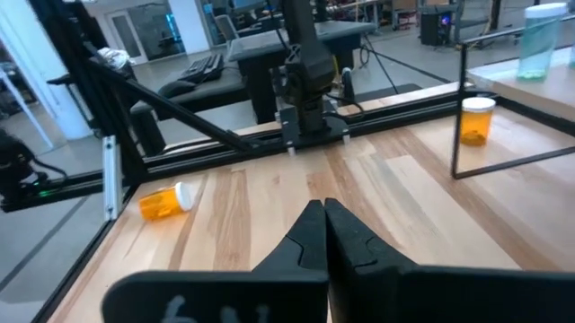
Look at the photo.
the point at (150,64) camera range: 440.2 centimetres
the point at (519,142) depth (from camera): 44.2 centimetres
3D distance between the point at (519,142) and the point at (546,264): 24.4 centimetres
measured depth of the point at (111,204): 48.7 centimetres
depth order the point at (30,186) vs the point at (154,214) - farther: the point at (30,186)
farther of the point at (546,264) and the point at (553,151): the point at (553,151)
measured distance the point at (154,214) to the point at (30,186): 33.6 centimetres
